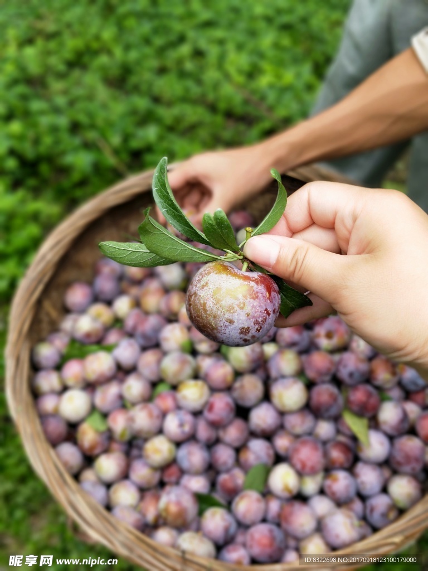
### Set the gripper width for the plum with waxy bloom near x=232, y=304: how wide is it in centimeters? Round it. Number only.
4

